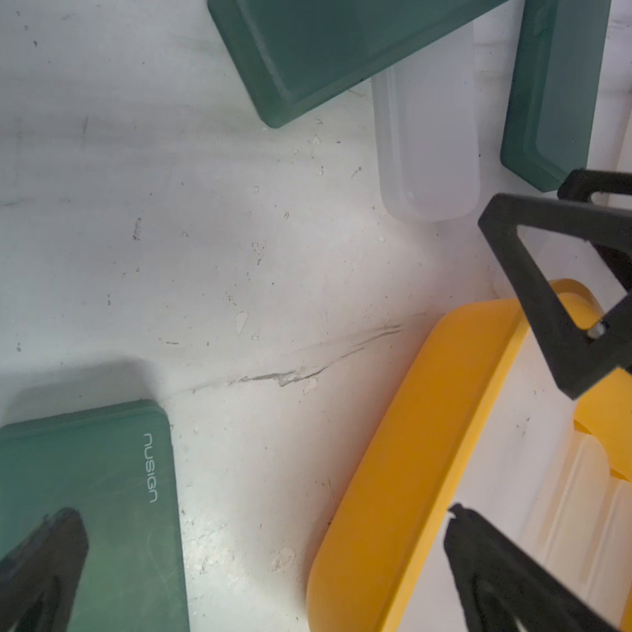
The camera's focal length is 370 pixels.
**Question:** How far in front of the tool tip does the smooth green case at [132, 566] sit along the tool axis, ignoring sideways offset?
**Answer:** 1.1 in

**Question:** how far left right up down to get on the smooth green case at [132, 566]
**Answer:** 2.2 in to the left; 2.4 in down

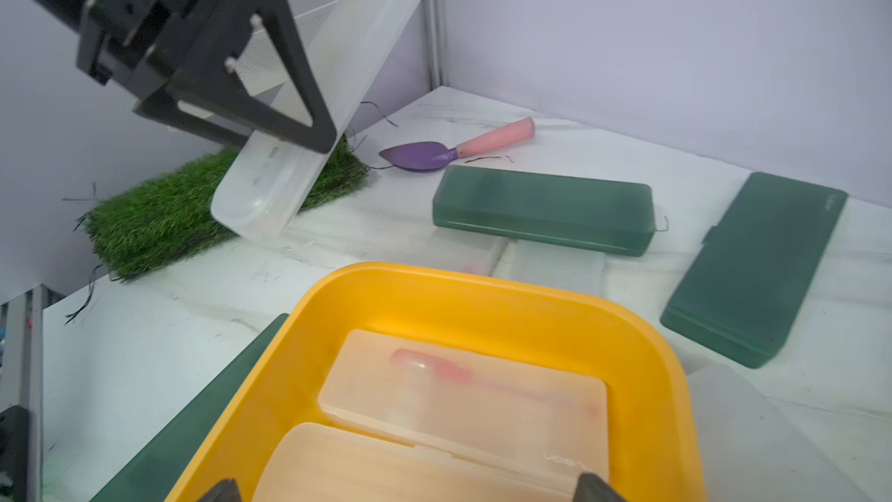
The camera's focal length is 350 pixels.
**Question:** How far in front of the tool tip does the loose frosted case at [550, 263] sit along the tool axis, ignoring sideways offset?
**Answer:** 9.6 in

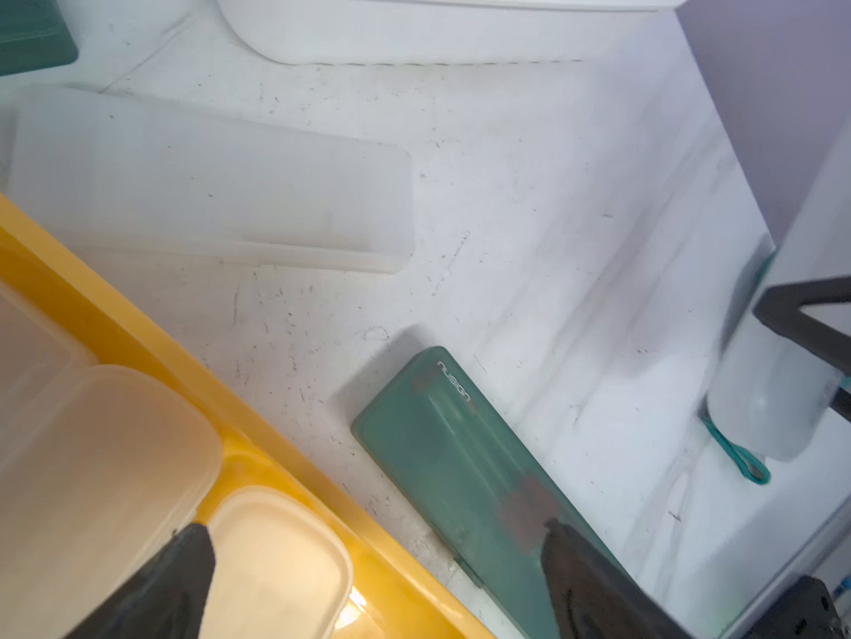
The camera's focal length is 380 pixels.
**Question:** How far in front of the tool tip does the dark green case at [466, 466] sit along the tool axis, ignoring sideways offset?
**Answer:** 3.7 in

